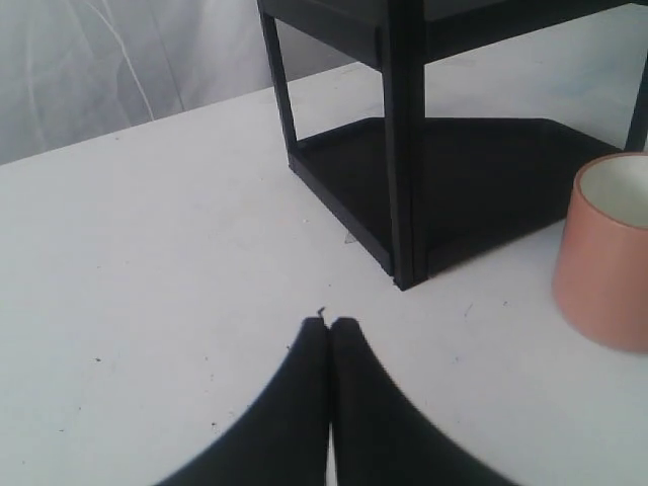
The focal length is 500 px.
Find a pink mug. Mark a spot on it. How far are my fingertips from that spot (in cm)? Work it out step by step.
Where the fingertips would meet: at (329, 353), depth ≈ 12.0 cm
Pink mug: at (601, 270), depth ≈ 26.5 cm
Forward = object depth − fingertip depth = 26.5 − 12.0 = 14.5 cm
Right of the fingertips ≈ 14.5 cm
Down from the fingertips ≈ -0.6 cm
Total distance = √(forward² + right² + down²) = √(14.5² + 14.5² + (-0.6)²) = 20.5 cm
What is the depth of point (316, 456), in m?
0.066
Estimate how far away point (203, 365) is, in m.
0.316
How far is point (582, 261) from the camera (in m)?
0.274
